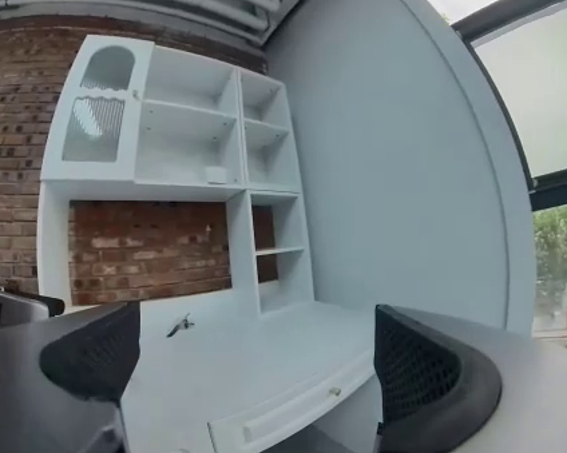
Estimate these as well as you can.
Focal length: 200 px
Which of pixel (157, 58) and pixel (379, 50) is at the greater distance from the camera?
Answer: pixel (379, 50)
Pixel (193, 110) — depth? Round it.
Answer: 67 cm
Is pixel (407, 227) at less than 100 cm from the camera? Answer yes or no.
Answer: yes
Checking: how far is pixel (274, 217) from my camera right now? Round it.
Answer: 109 cm
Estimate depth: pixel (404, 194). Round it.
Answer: 73 cm
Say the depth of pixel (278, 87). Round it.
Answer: 100 cm
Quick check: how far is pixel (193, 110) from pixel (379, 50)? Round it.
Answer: 89 cm
